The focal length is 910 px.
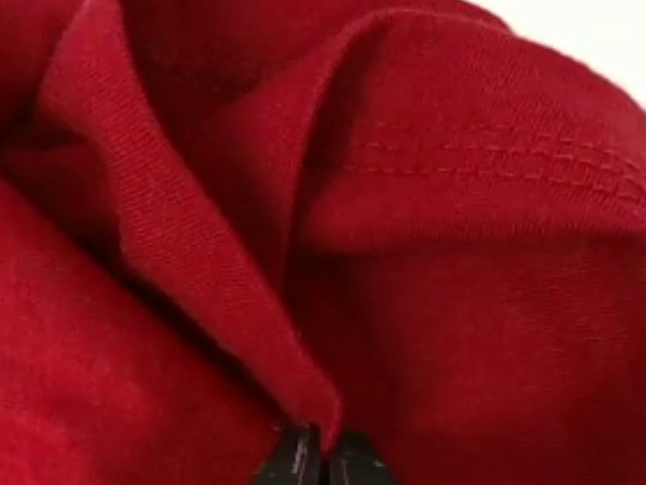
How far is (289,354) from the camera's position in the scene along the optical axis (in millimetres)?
127

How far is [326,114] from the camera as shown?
0.130 metres

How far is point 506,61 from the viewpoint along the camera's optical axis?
0.128 metres

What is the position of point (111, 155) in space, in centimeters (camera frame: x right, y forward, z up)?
(-2.9, 12.7, 1.2)

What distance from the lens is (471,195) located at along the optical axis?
0.412 ft

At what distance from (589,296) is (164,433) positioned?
6.4 cm

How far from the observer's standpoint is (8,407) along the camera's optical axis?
0.136 m

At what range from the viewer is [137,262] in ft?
0.428

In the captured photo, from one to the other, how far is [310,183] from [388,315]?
22 mm

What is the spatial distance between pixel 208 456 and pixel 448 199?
51 millimetres

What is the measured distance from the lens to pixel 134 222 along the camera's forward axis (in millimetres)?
128

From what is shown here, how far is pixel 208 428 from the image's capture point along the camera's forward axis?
0.131m

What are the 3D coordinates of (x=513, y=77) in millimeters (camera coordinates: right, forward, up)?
(26, 128, 23)

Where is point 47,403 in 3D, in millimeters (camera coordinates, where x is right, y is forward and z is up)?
(-41, 132, -24)

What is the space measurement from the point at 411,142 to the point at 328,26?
0.071 feet

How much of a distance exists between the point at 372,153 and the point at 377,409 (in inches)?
1.48

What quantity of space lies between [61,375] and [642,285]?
0.272 ft

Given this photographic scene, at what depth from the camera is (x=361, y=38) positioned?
0.128 m
